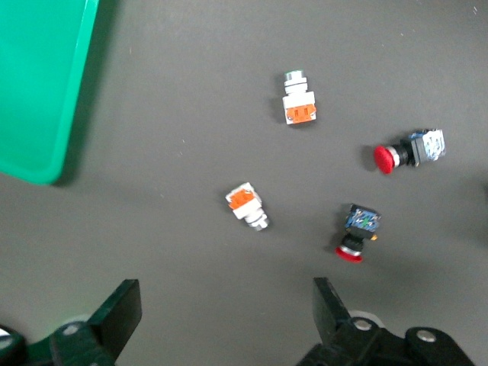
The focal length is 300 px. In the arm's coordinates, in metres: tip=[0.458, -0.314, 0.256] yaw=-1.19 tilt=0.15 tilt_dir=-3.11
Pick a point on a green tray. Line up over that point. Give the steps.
Green tray: at (44, 33)
Going straight down, the gripper lands at: (247, 192)
Offset right in the picture ≈ -0.257 m
Offset up in the picture ≈ 0.208 m
Picture right, in the arm's axes = (cos(yaw), sin(yaw)) = (cos(-1.19), sin(-1.19)) = (0.372, -0.928)
Picture up, in the arm's axes = (-sin(yaw), cos(yaw)) = (0.928, 0.372)
Move = offset right · picture right + offset up · picture up = -0.257 · (0.372, -0.928) + 0.208 · (0.928, 0.372) = (0.097, 0.316) m
New position = tip + move = (0.458, -0.314) + (0.097, 0.316) = (0.555, 0.002) m
Length of the move = √(0.097² + 0.316²) = 0.331 m
Lined up before moving (within 0.02 m)? 0.331 ≥ 0.02, so no
